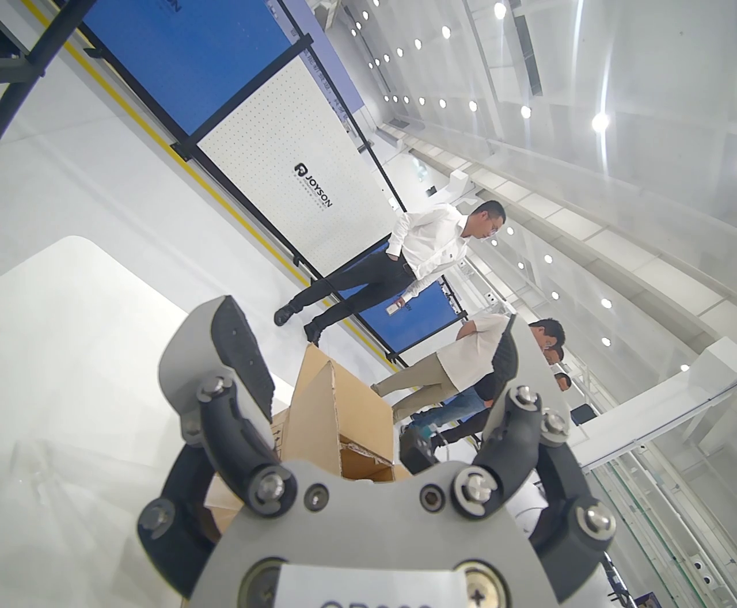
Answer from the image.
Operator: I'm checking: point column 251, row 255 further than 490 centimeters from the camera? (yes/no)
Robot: no
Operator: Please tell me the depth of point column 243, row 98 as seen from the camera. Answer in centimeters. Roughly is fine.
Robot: 191 centimeters, roughly.
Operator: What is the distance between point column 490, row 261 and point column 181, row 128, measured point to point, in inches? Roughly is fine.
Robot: Approximately 244 inches.
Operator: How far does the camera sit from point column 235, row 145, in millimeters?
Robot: It's roughly 2069 millimeters from the lens.
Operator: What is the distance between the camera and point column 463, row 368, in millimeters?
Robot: Approximately 2113 millimeters.
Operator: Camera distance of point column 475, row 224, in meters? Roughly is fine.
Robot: Maybe 2.02 meters.
